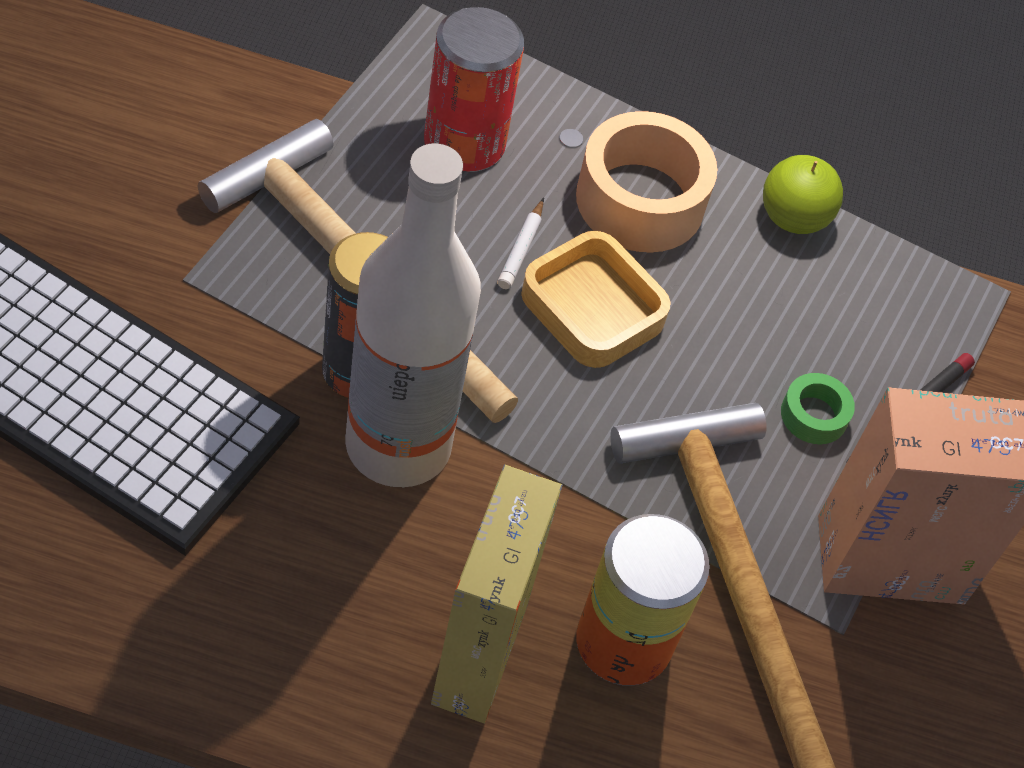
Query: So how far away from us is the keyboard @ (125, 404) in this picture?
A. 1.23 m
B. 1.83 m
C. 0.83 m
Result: A.
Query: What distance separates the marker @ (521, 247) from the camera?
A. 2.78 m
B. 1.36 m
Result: B.
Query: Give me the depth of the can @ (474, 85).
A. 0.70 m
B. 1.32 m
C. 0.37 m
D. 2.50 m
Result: B.
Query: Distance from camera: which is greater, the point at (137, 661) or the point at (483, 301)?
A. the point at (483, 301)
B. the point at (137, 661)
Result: A.
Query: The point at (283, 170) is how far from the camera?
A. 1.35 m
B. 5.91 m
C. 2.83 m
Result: A.
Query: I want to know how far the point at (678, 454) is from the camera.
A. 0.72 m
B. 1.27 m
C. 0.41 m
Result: B.
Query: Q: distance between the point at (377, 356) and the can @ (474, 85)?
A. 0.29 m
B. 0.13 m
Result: A.
